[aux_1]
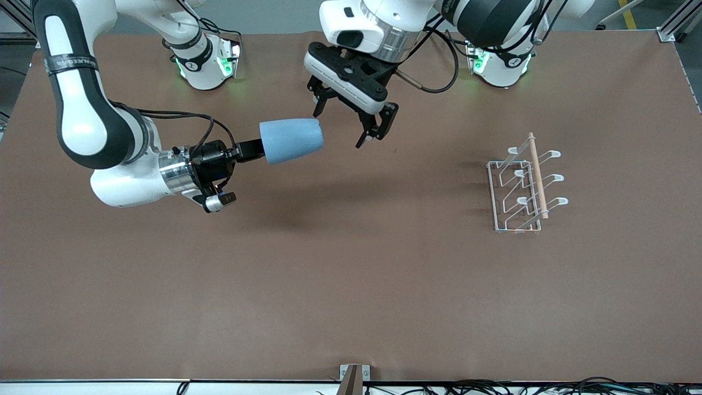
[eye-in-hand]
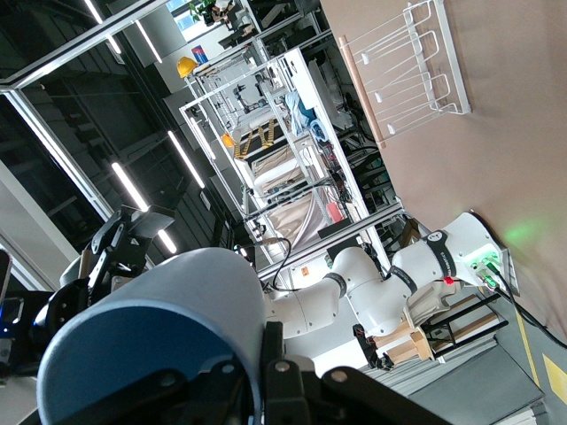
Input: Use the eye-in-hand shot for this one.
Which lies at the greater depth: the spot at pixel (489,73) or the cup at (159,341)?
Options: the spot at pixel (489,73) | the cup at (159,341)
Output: the spot at pixel (489,73)
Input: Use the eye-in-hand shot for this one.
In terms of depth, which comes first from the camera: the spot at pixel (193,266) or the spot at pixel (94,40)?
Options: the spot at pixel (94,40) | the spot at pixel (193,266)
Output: the spot at pixel (193,266)
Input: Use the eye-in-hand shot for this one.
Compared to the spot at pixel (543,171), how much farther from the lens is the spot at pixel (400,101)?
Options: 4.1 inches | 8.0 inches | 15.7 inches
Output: 15.7 inches
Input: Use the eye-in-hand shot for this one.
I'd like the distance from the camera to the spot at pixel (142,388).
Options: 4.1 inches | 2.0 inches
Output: 4.1 inches
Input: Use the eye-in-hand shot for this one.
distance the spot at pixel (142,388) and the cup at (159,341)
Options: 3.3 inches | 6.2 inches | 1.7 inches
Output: 3.3 inches
